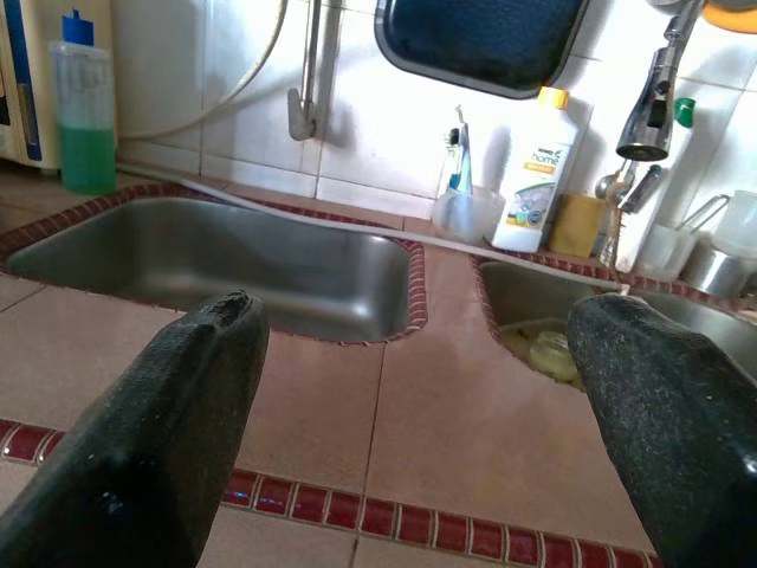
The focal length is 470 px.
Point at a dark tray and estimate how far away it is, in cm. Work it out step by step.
Position in the image: (505, 47)
Edge pixels: (381, 49), (569, 49)
Size in pixels = 569 - 381 = 188 px
Actual size ≈ 24.8 cm
Depth = focal length × actual size / size in pixels = 470 × 24.8 / 188 = 62.0 cm
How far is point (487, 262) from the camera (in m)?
0.66
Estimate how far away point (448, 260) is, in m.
0.61
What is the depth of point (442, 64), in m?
0.64
